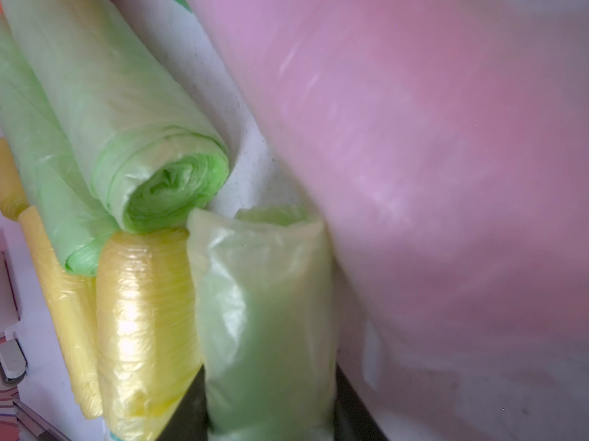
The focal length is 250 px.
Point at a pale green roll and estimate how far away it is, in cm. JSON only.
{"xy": [149, 147], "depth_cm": 8.6}
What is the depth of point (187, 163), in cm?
9.7
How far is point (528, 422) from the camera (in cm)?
7.3
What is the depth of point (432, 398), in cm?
8.6
